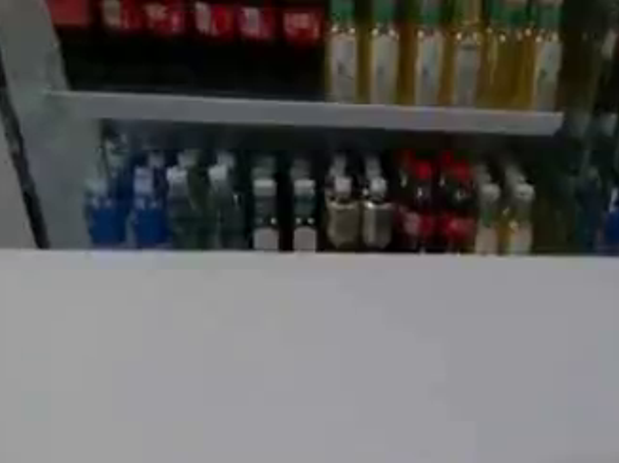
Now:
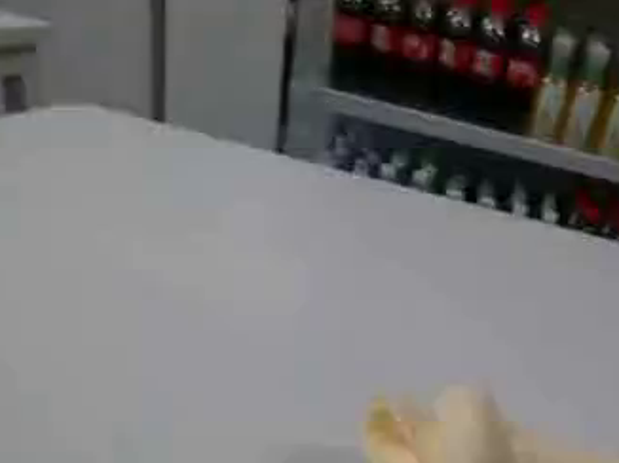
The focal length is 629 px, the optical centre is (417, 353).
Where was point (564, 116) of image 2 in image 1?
[364, 69]
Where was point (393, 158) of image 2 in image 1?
[180, 158]
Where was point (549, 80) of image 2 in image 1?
[337, 28]
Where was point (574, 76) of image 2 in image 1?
[364, 18]
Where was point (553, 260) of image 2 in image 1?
[389, 321]
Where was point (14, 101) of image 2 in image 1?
out of view
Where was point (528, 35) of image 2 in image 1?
out of view
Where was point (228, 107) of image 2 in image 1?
out of view
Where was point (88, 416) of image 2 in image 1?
out of view
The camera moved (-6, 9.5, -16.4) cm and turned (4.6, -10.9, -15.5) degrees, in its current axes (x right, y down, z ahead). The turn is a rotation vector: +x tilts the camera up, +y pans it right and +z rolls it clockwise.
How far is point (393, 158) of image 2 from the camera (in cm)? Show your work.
Same point in image 1: (180, 158)
Lens distortion: small
Without the rotation = (180, 158) rotated by (-4.6, 10.9, 15.5) degrees = (361, 182)
Parallax in x = 361 − 393 = -32 px
Pixels from centre = 361 − 417 = -56 px
Depth = (focal length × move right − pixels from centre × move ahead) / parallax = (629 × (-6) − (-56) × (-16.4)) / (-32) = (-3774 − 918.4) / (-32) = -4692.4 / (-32) = 146.6 cm
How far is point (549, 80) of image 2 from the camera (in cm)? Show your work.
Same point in image 1: (337, 28)
Lens distortion: small
Without the rotation = (337, 28) rotated by (-4.6, 10.9, 15.5) degrees = (537, 94)
Parallax in y = 94 − 80 = 14 px
Pixels from centre = 94 − 353 = -259 px
Depth = (focal length × move down − pixels from centre × move ahead) / parallax = (629 × 9.5 − (-259) × (-16.4)) / 14 = (5975.5 − 4247.6) / 14 = 1727.9 / 14 = 123.4 cm
